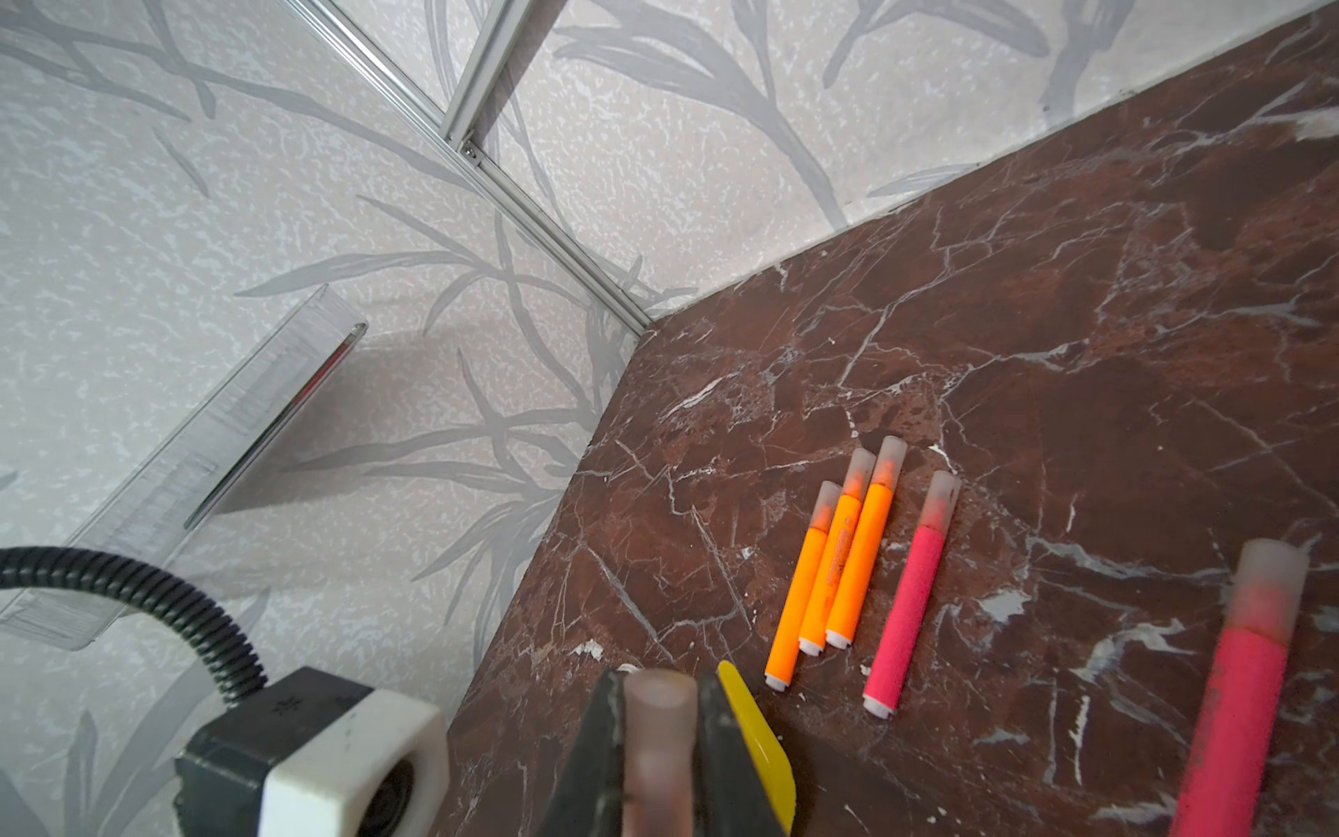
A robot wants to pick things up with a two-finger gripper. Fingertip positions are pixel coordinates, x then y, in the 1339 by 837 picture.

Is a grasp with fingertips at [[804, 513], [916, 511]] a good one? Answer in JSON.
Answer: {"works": true}

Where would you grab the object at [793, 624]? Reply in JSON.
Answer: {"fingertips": [[805, 518], [905, 538]]}

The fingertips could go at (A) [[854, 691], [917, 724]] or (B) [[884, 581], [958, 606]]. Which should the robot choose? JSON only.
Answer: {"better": "B", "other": "off_balance"}

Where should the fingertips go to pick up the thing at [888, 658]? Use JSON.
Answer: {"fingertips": [[891, 581], [952, 600]]}

